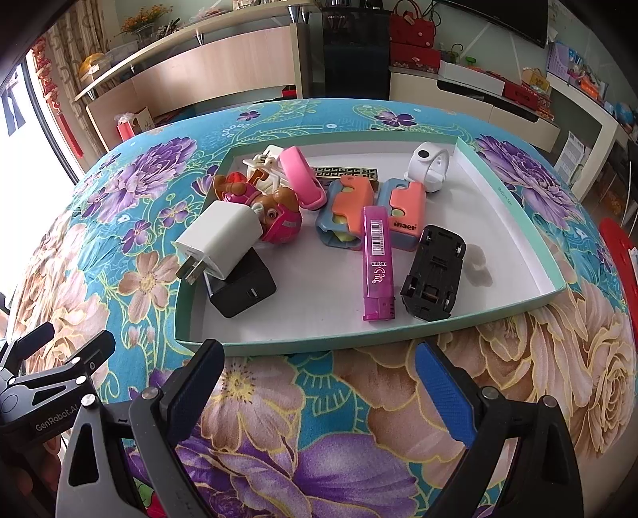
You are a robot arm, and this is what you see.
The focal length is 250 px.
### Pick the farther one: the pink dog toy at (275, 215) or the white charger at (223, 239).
pink dog toy

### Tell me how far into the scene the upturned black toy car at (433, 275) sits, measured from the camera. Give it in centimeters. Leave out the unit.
14.4

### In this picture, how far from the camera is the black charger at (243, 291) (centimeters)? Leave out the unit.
15.4

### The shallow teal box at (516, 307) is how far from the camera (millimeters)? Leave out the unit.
126

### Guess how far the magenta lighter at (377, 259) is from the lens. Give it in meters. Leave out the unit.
0.156

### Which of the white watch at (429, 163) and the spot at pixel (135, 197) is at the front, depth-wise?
white watch at (429, 163)

